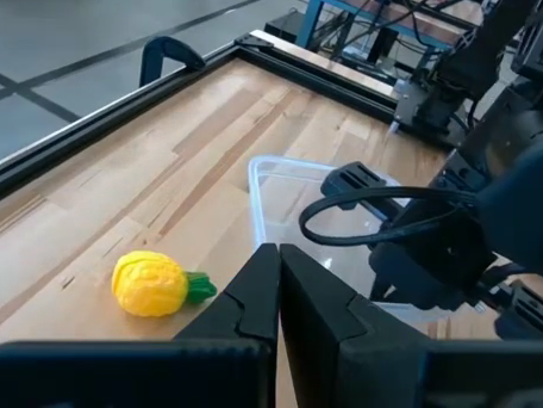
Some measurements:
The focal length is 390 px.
Does the yellow fruit fit in 2cm of space side to side? nope
Tell me the distance between the camera and the yellow fruit. In cm, please. approximately 27.9cm
